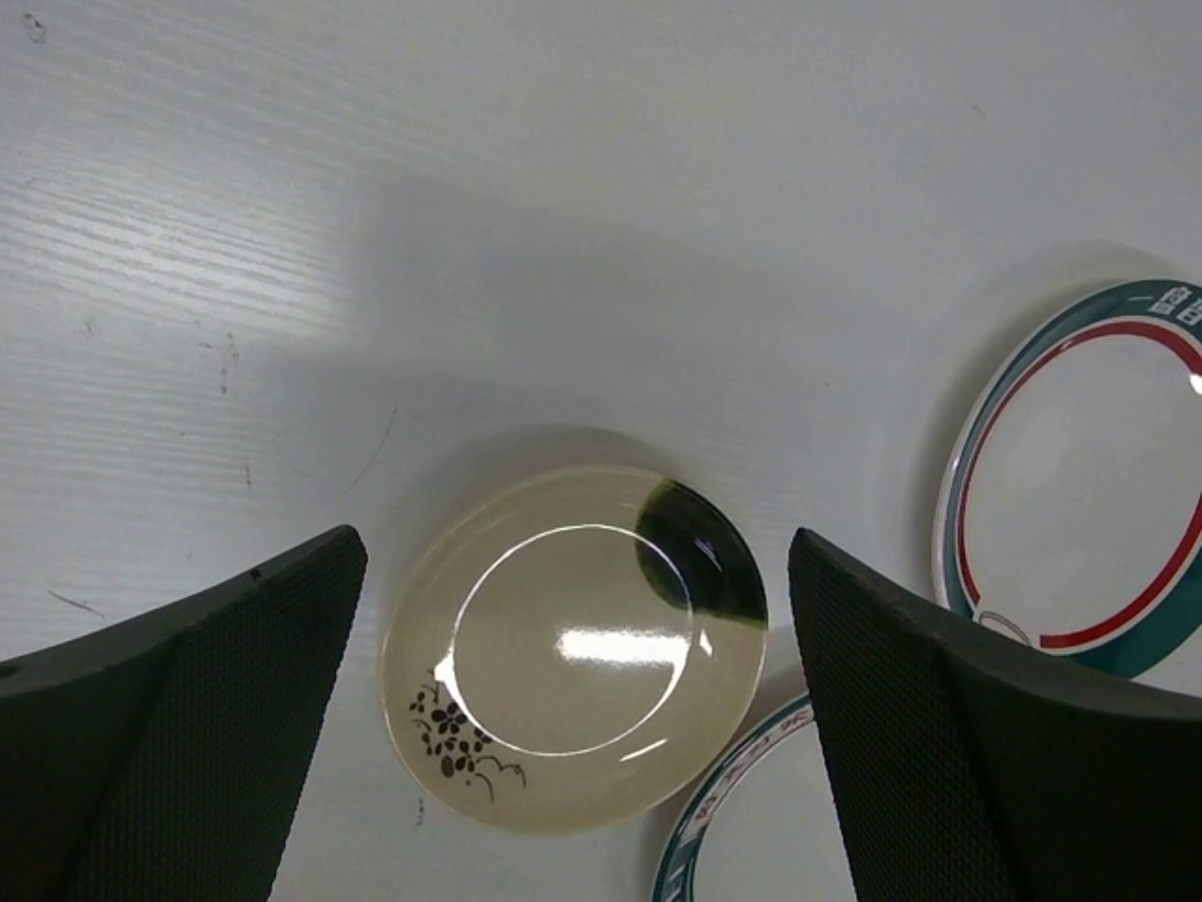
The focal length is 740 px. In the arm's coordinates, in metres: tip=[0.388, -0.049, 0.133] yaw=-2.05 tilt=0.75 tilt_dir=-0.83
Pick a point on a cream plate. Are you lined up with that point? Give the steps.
Cream plate: pixel (573, 653)
Spot straight below the gripper: (482, 443)
Offset right in the picture: about 0.034 m
Offset up in the picture: about -0.084 m
Picture right, in the arm's axes = (cos(yaw), sin(yaw)) = (cos(-2.05), sin(-2.05)) = (-0.461, -0.887)
Picture up, in the arm's axes = (-sin(yaw), cos(yaw)) = (0.887, -0.461)
Move = offset right * picture right + offset up * picture up = 0.034 * (-0.461, -0.887) + (-0.084) * (0.887, -0.461) = (-0.090, 0.009) m
Goal = tip + move = (0.388, -0.049) + (-0.090, 0.009) = (0.298, -0.040) m
Distance to move = sqrt((-0.090)^2 + 0.009^2) = 0.090 m
Lined up (within 0.02 m)? 0.090 >= 0.02, so no
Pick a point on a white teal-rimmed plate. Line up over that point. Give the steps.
White teal-rimmed plate: pixel (1071, 506)
Spot straight below the gripper: (482, 443)
Offset right in the picture: about 0.274 m
Offset up in the picture: about -0.041 m
Picture right, in the arm's axes = (cos(yaw), sin(yaw)) = (cos(-2.05), sin(-2.05)) = (-0.461, -0.887)
Picture up, in the arm's axes = (-sin(yaw), cos(yaw)) = (0.887, -0.461)
Move = offset right * picture right + offset up * picture up = 0.274 * (-0.461, -0.887) + (-0.041) * (0.887, -0.461) = (-0.163, -0.224) m
Goal = tip + move = (0.388, -0.049) + (-0.163, -0.224) = (0.225, -0.273) m
Distance to move = sqrt((-0.163)^2 + (-0.224)^2) = 0.277 m
Lined up before the move (within 0.02 m)? 0.277 >= 0.02, so no
